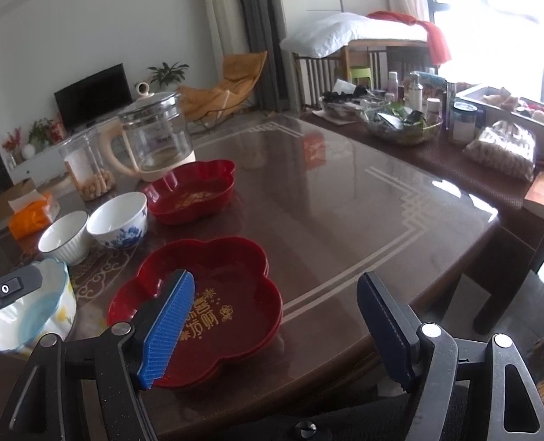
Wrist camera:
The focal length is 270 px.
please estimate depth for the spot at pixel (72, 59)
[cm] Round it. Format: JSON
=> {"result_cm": 193}
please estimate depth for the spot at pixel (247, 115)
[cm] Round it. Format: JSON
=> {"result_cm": 263}
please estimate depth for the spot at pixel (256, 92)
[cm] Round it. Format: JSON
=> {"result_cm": 262}
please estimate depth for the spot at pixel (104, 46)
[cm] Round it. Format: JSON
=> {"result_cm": 204}
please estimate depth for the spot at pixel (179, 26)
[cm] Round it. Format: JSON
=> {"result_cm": 229}
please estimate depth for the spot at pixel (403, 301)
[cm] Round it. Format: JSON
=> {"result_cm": 25}
